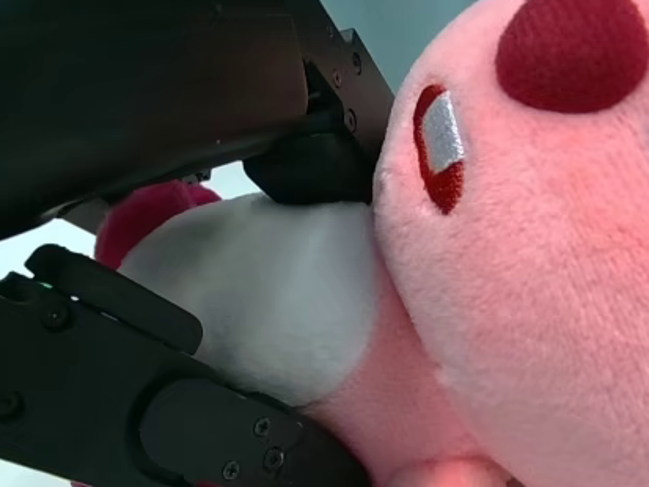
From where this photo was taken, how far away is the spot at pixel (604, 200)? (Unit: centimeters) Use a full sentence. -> The distance between the lens and the spot at pixel (604, 200) is 8.2 centimeters.
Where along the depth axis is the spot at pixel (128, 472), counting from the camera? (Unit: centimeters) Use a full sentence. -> From the viewpoint of this photo, the spot at pixel (128, 472) is 8.6 centimeters away.
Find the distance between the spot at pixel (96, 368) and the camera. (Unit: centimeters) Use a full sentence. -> Seen from the camera, the spot at pixel (96, 368) lies at a depth of 8.3 centimeters.
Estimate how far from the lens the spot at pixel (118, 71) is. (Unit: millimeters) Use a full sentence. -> The distance between the lens and the spot at pixel (118, 71) is 71 millimeters.
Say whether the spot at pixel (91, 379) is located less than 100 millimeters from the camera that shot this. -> Yes.
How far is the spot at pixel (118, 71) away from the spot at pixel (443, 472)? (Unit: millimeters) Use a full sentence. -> In the real scene, the spot at pixel (118, 71) and the spot at pixel (443, 472) are separated by 84 millimeters, point to point.
